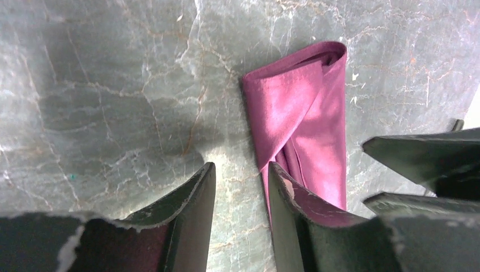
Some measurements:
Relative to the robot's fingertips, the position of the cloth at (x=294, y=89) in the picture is higher.
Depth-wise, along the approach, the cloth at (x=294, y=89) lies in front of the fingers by 4.4 cm.
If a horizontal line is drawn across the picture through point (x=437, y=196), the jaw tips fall above it.
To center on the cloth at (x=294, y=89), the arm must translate right.
